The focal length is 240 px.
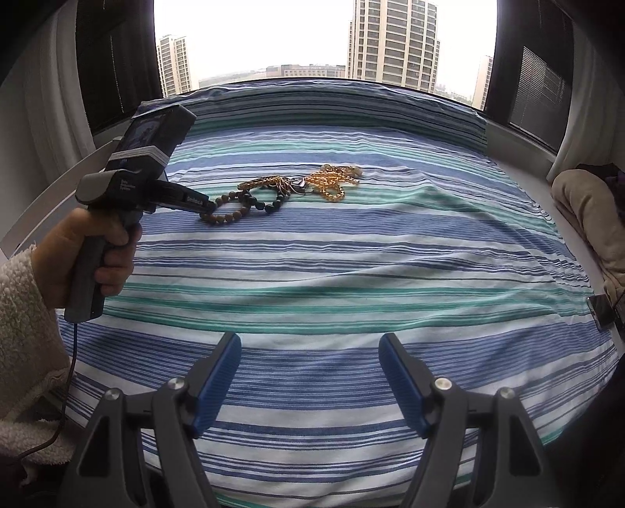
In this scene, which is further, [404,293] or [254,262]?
[254,262]

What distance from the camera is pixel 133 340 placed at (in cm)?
18.8

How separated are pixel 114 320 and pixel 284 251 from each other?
218 millimetres

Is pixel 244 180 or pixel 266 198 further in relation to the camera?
pixel 244 180

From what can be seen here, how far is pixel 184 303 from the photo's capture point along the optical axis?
220 mm

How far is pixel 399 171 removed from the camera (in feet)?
1.318

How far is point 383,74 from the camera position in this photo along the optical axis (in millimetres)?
585

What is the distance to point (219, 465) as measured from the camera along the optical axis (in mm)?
126

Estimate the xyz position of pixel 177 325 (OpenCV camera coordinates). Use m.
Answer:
(-0.129, 0.054, 0.205)

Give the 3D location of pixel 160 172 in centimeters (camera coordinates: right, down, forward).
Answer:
(-12.7, -8.3, 16.5)

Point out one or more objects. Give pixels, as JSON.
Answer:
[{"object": "tan bead bracelet", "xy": [229, 209]}, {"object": "fleecy white sleeve", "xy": [24, 332]}]

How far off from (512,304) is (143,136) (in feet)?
1.419

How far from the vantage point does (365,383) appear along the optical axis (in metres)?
0.173

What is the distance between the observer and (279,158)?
434 millimetres

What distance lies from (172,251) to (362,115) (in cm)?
60.4

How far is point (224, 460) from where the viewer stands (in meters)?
0.129

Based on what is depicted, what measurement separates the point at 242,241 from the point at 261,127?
479 mm

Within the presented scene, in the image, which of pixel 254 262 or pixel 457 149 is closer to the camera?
pixel 254 262
